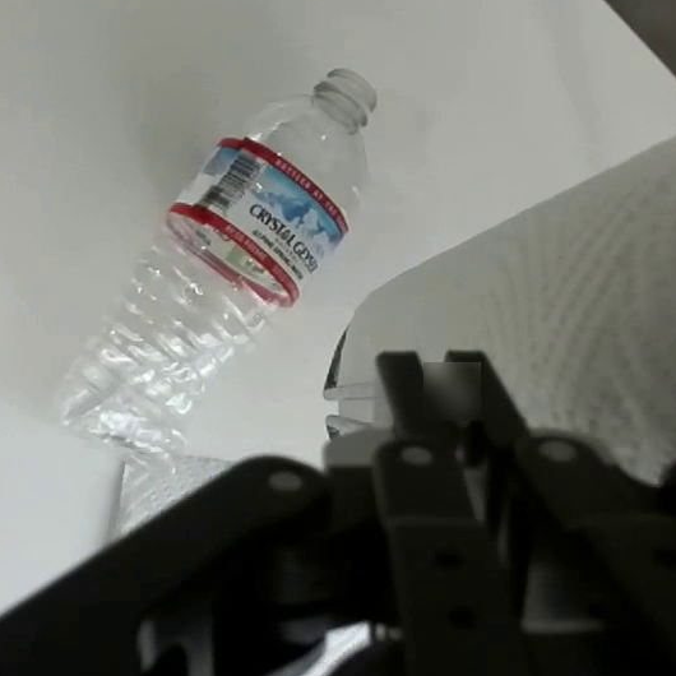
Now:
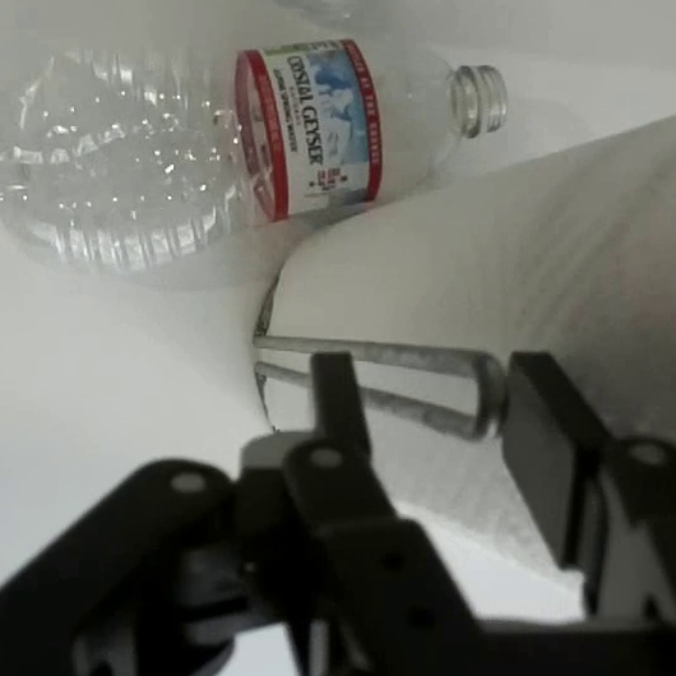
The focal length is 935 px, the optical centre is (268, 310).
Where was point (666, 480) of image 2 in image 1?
on the gripper
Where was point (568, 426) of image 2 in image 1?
on the gripper
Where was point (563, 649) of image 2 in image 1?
on the gripper
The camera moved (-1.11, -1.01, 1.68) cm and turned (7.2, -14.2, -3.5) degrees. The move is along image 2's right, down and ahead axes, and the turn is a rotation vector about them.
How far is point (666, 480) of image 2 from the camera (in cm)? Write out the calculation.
Same point in image 1: it moves with the camera, so can't triangulate
Estimated depth ≈ 12.0 cm
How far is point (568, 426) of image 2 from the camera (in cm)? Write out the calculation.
Same point in image 1: it moves with the camera, so can't triangulate
Estimated depth ≈ 14.0 cm
